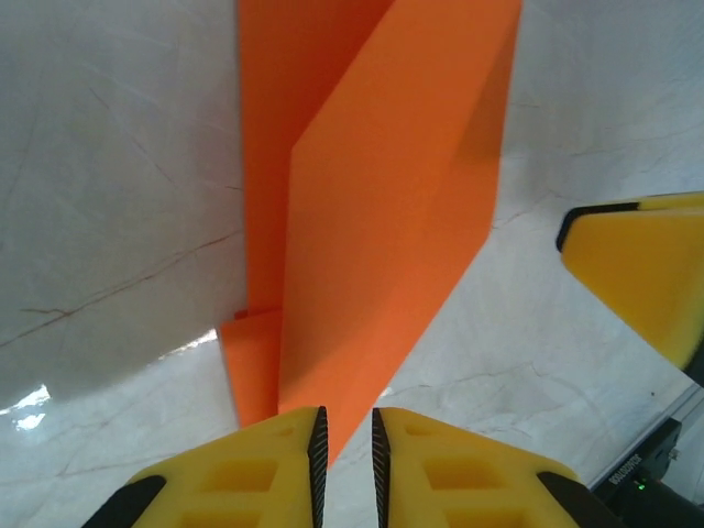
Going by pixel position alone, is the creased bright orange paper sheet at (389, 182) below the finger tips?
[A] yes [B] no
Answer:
B
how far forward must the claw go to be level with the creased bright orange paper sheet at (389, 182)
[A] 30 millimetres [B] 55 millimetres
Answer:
B
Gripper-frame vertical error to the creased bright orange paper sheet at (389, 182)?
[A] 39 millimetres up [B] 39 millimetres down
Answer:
A
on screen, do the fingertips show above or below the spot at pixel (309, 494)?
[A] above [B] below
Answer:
A
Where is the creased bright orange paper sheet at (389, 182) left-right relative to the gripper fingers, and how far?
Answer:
12 millimetres right.
